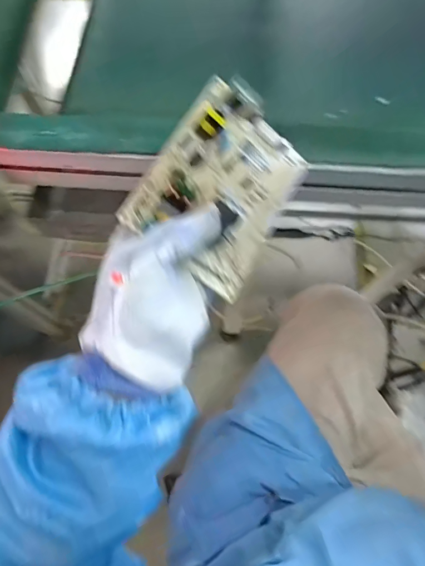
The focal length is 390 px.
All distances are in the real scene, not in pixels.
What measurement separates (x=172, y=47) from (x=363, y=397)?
609 millimetres

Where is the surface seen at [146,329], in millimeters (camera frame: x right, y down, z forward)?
(-39, 28, 227)

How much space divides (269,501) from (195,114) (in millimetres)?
385

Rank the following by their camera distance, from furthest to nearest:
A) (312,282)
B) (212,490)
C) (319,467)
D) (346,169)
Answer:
(312,282) > (212,490) > (319,467) > (346,169)

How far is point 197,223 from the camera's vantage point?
0.812 feet

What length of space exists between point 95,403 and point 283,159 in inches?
9.09

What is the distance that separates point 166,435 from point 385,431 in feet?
1.332

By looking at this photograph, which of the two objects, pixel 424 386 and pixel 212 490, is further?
pixel 424 386

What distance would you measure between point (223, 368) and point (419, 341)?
2.434 feet

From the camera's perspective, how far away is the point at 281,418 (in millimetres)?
479

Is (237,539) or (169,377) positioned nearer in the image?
(169,377)

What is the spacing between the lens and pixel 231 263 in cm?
29.0

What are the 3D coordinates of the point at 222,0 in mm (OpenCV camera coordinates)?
(15, -423, 582)

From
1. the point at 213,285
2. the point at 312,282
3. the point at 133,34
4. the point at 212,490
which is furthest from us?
the point at 312,282

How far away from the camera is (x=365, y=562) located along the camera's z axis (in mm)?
235

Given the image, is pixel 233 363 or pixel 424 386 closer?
pixel 424 386

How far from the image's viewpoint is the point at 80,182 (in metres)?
0.419

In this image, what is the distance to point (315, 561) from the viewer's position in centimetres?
23.9

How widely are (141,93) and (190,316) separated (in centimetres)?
54.0

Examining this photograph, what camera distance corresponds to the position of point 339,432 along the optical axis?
0.482 metres

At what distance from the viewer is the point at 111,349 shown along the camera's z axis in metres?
0.220

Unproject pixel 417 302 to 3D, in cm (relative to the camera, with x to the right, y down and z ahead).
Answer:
(49.2, 4.6, 93.3)

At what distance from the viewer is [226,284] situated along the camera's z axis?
0.939ft
